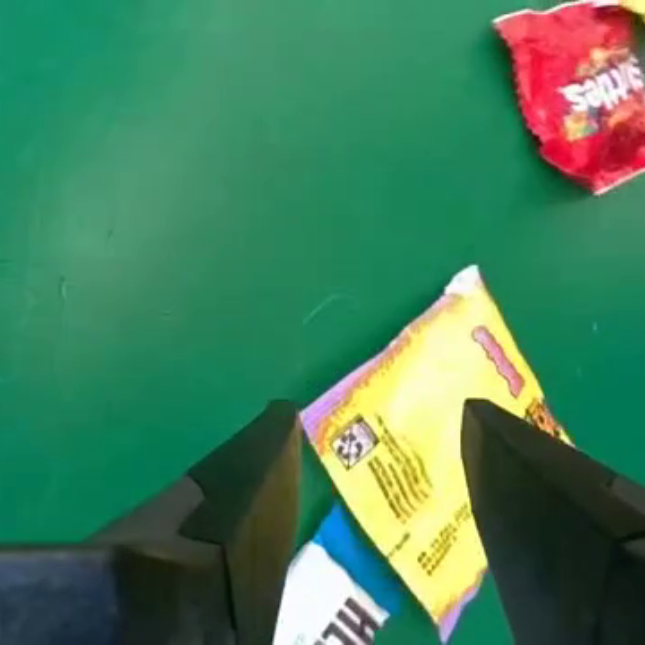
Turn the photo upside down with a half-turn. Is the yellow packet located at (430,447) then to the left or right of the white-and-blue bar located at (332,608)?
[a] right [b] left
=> b
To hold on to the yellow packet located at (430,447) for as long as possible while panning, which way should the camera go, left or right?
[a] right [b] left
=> a
